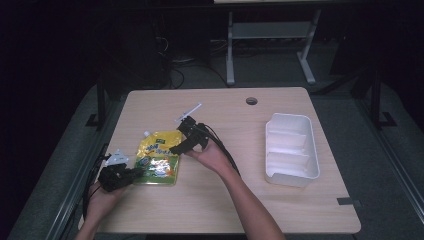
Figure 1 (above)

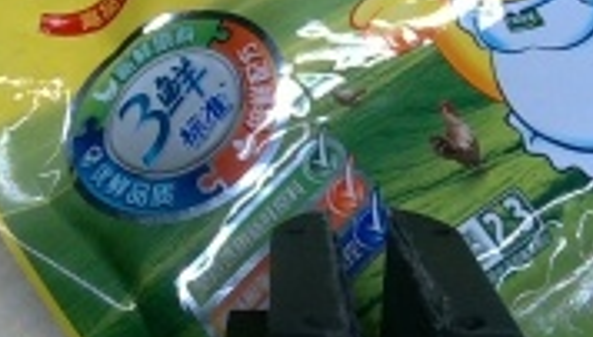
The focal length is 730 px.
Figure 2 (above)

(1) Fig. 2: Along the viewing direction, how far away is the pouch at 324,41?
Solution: 13.1 cm
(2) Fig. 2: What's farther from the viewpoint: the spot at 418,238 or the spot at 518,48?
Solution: the spot at 518,48
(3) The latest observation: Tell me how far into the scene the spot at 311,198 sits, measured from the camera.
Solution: 10.4 cm
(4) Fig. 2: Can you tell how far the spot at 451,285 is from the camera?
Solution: 7.9 cm
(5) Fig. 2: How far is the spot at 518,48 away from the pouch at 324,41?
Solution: 3.5 cm
